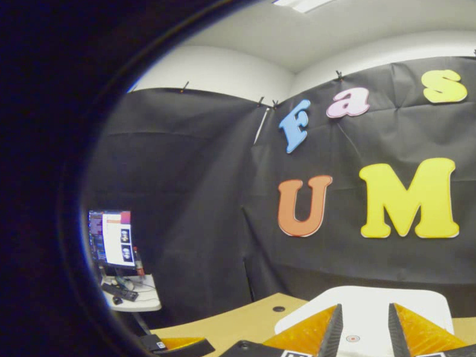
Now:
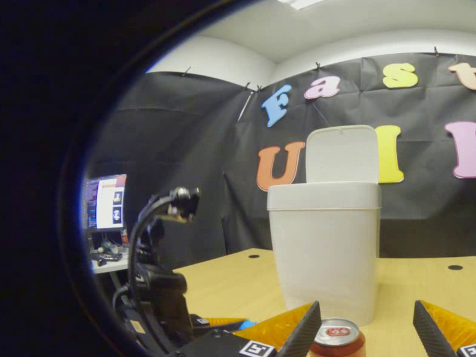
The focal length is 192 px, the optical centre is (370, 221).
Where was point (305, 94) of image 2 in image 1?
[328, 111]
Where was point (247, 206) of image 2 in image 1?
[270, 250]
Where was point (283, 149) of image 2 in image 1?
[307, 184]
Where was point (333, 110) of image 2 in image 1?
[364, 134]
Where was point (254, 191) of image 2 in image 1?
[276, 234]
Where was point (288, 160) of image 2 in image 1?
[313, 199]
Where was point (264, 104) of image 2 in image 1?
[281, 123]
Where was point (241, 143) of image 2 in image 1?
[259, 172]
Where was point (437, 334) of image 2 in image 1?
on the gripper
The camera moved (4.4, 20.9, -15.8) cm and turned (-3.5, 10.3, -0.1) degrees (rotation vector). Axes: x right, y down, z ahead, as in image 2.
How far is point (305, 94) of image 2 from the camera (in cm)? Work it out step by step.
Match in image 1: (328, 111)
Lens distortion: too large to triangulate
Depth by eye ≈ 88.5 cm
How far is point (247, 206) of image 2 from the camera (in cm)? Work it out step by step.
Match in image 1: (270, 250)
Lens distortion: too large to triangulate
Depth by eye ≈ 95.4 cm
